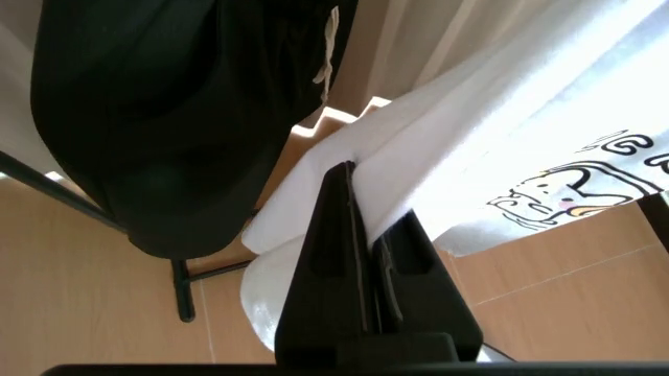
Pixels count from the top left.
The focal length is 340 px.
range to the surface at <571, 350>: 105.8 centimeters
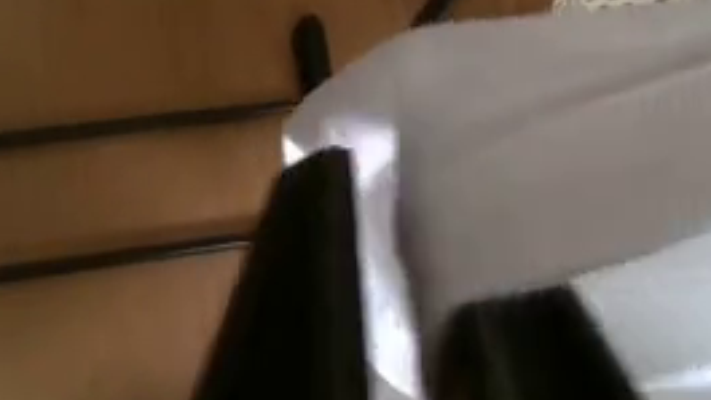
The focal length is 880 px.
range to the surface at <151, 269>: 102.0 centimeters
